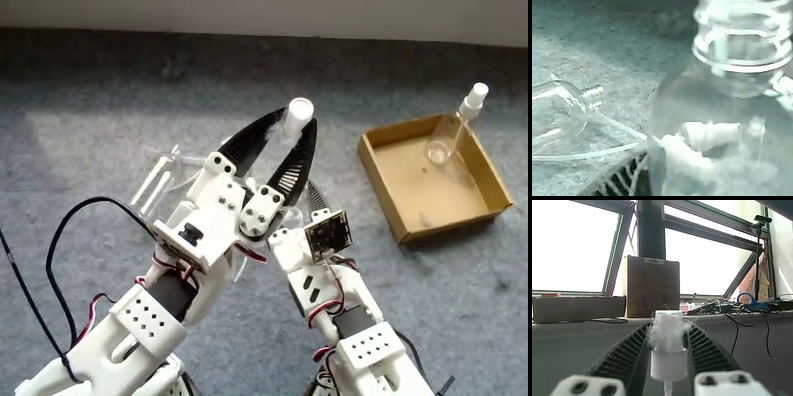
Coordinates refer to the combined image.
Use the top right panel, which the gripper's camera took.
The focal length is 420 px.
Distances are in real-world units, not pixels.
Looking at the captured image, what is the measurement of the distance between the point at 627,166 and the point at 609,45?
297mm

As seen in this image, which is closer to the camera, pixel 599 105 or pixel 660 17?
pixel 599 105

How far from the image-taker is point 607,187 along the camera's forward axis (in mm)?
109

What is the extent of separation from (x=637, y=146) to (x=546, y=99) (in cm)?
9.0

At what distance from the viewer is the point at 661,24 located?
441 millimetres

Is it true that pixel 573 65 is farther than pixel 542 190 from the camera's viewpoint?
Yes

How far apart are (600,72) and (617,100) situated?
4.4 centimetres

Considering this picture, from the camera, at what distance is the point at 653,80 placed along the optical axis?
35.8 centimetres

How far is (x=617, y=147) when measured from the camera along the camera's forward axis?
0.289 m

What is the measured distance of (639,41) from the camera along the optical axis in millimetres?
411

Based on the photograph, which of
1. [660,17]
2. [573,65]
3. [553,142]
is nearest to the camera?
[553,142]

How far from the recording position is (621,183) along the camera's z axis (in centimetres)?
11.1

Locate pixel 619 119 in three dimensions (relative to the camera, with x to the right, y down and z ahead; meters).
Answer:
(-0.032, 0.016, 0.315)

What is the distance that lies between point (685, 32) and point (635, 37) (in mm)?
52

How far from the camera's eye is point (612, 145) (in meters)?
0.292

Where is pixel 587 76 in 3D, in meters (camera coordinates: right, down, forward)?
(-0.063, -0.019, 0.361)

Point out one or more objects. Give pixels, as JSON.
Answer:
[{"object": "clear upright bottle", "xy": [736, 161]}]

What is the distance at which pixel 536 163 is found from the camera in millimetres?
280
